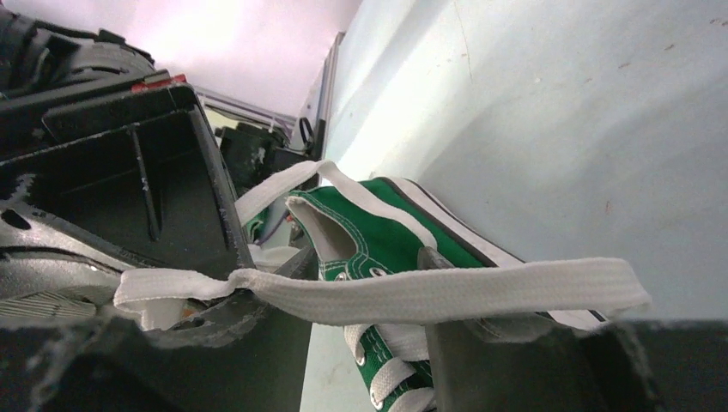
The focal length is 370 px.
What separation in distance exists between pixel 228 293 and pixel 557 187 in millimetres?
136

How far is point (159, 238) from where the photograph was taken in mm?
112

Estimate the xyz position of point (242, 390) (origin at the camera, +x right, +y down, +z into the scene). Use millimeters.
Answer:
(-22, 33, 66)

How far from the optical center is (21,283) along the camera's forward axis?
143mm

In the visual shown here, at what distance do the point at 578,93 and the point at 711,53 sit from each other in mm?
47

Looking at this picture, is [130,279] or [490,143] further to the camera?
[490,143]

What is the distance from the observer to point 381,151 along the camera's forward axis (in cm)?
35.5

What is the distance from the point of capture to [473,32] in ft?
0.842

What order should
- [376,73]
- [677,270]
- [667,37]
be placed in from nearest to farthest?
[677,270] → [667,37] → [376,73]

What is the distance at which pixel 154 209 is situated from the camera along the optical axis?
0.120 meters

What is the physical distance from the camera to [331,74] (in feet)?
2.137

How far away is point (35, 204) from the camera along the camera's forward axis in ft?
0.398

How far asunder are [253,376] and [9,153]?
5.16 inches

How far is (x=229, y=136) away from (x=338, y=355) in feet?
1.081

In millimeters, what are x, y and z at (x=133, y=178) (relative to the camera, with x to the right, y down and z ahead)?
(-88, -11, 138)

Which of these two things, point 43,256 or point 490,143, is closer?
point 43,256

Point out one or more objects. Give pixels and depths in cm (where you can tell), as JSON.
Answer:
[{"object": "shoe", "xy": [386, 236], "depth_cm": 18.2}, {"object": "flat white lace", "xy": [430, 293]}]

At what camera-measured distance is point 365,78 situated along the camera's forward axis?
0.472m
